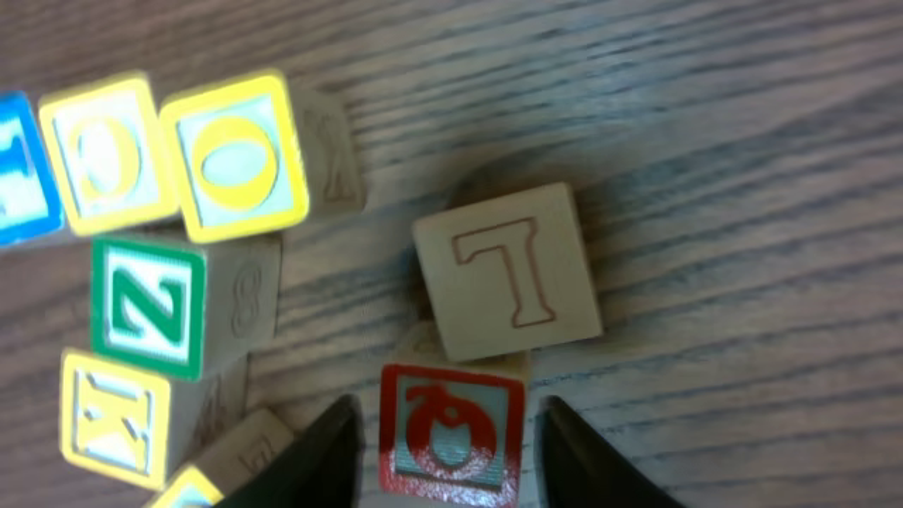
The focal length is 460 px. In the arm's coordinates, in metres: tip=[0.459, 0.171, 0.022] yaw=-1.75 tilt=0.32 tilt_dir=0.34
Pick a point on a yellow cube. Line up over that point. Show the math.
Yellow cube: at (227, 120)
Going straight down, the gripper lands at: (446, 420)
Offset right in the picture ≈ -0.045 m
Offset up in the picture ≈ 0.061 m
Picture right, in the arm's axes = (cos(yaw), sin(yaw)) = (cos(-1.75), sin(-1.75)) = (-0.178, -0.984)
Picture up, in the arm's axes = (-sin(yaw), cos(yaw)) = (0.984, -0.178)
Move = offset right × picture right + offset up × picture up = -0.045 × (-0.178, -0.984) + 0.061 × (0.984, -0.178) = (0.068, 0.033) m
New position = tip + move = (0.459, 0.171) + (0.068, 0.033) = (0.527, 0.204) m
Distance to move = √(0.068² + 0.033²) = 0.076 m
Lined up to begin with (within 0.02 m)? 0.076 ≥ 0.02, so no
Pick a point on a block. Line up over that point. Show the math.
Block: at (500, 246)
Going straight down, the gripper lands at: (446, 420)
Offset right in the picture ≈ 0.011 m
Offset up in the picture ≈ 0.036 m
Picture right, in the arm's axes = (cos(yaw), sin(yaw)) = (cos(-1.75), sin(-1.75)) = (-0.178, -0.984)
Picture up, in the arm's axes = (-sin(yaw), cos(yaw)) = (0.984, -0.178)
Move = offset right × picture right + offset up × picture up = 0.011 × (-0.178, -0.984) + 0.036 × (0.984, -0.178) = (0.033, -0.017) m
New position = tip + move = (0.459, 0.171) + (0.033, -0.017) = (0.492, 0.154) m
Distance to move = √(0.033² + (-0.017)²) = 0.037 m
Lined up to begin with (within 0.02 m)? 0.037 ≥ 0.02, so no
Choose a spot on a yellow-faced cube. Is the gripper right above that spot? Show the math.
Yellow-faced cube: at (99, 117)
Going straight down, the gripper lands at: (446, 420)
Offset right in the picture ≈ -0.076 m
Offset up in the picture ≈ 0.062 m
Picture right, in the arm's axes = (cos(yaw), sin(yaw)) = (cos(-1.75), sin(-1.75)) = (-0.178, -0.984)
Picture up, in the arm's axes = (-sin(yaw), cos(yaw)) = (0.984, -0.178)
Move = offset right × picture right + offset up × picture up = -0.076 × (-0.178, -0.984) + 0.062 × (0.984, -0.178) = (0.075, 0.064) m
New position = tip + move = (0.459, 0.171) + (0.075, 0.064) = (0.534, 0.235) m
Distance to move = √(0.075² + 0.064²) = 0.099 m
Lined up (within 0.02 m)? 0.099 ≥ 0.02, so no
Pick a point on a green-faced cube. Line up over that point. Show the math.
Green-faced cube: at (184, 295)
Going straight down, the gripper lands at: (446, 420)
Offset right in the picture ≈ -0.058 m
Offset up in the picture ≈ 0.024 m
Picture right, in the arm's axes = (cos(yaw), sin(yaw)) = (cos(-1.75), sin(-1.75)) = (-0.178, -0.984)
Picture up, in the arm's axes = (-sin(yaw), cos(yaw)) = (0.984, -0.178)
Move = offset right × picture right + offset up × picture up = -0.058 × (-0.178, -0.984) + 0.024 × (0.984, -0.178) = (0.034, 0.053) m
New position = tip + move = (0.459, 0.171) + (0.034, 0.053) = (0.493, 0.224) m
Distance to move = √(0.034² + 0.053²) = 0.063 m
Lined up to begin with (within 0.02 m)? 0.063 ≥ 0.02, so no
